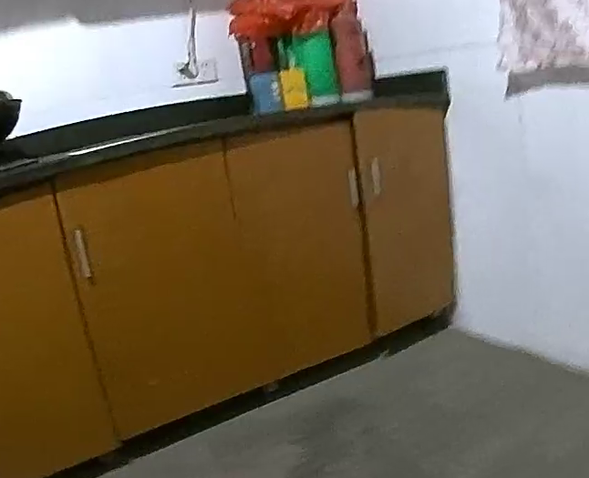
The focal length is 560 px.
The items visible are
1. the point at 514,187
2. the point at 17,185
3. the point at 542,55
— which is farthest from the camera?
the point at 514,187

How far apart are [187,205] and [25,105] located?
732 mm

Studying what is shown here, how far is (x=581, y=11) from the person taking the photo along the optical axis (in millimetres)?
1193

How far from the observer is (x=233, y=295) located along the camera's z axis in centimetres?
139.3

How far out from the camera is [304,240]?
148.5 centimetres

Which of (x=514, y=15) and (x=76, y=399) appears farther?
(x=514, y=15)

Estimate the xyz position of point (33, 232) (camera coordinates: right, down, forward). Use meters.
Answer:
(-0.559, -0.035, 1.119)

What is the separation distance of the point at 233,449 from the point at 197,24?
1402 millimetres

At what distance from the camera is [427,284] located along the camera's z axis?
1.736 m

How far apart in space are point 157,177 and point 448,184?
929 mm

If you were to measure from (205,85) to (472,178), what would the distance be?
0.938 metres

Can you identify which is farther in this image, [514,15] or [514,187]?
[514,187]

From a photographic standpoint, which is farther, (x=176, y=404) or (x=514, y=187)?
(x=514, y=187)

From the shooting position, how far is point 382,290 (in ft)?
5.384

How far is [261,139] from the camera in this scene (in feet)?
4.551

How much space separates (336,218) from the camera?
1.531 metres

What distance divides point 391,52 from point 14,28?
1227 millimetres

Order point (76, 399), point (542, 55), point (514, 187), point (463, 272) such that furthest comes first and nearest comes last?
point (463, 272)
point (514, 187)
point (542, 55)
point (76, 399)

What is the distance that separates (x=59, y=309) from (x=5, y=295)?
0.129 m

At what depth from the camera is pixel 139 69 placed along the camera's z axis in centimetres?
176.0

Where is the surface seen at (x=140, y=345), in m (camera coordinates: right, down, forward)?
(-0.364, 0.243, 1.272)

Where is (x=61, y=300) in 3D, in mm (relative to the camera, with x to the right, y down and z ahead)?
(-516, 118, 1164)

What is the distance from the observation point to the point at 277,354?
1.479 metres
